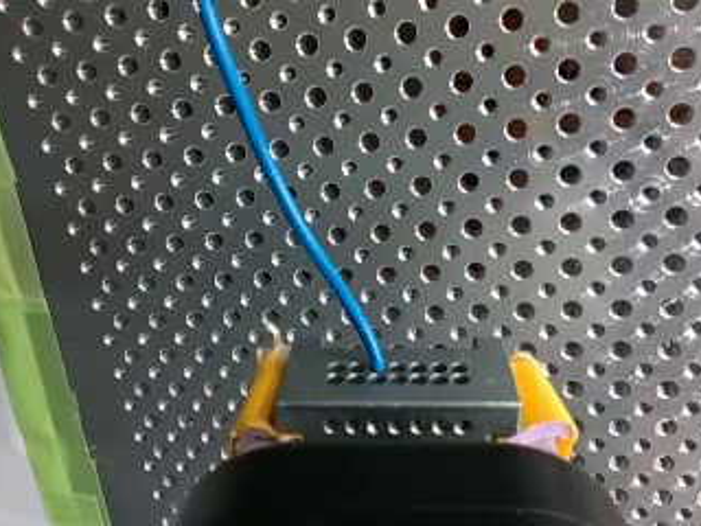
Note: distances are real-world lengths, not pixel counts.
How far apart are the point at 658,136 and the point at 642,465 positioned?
0.509 ft

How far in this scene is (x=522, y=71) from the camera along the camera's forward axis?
0.834 feet

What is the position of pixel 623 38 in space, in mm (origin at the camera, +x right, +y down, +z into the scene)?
(100, -82, 240)

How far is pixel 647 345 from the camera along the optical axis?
0.921ft

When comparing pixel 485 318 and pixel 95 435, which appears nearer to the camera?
pixel 485 318

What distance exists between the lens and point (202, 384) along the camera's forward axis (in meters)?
0.35

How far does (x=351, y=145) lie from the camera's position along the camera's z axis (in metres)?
0.28

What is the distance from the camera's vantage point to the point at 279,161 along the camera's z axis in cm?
29.0

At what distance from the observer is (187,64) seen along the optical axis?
283 millimetres

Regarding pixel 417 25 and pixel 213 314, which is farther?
pixel 213 314

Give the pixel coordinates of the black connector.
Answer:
(393, 410)

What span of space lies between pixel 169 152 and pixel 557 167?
16.8cm

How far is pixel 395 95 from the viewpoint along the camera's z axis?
0.27m

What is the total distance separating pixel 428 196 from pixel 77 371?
0.22 m

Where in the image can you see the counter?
(634,220)

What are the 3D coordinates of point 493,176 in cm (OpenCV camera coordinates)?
(5.9, -3.6, 27.0)

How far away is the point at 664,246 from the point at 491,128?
86 mm

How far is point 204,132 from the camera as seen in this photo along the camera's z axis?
0.964 feet
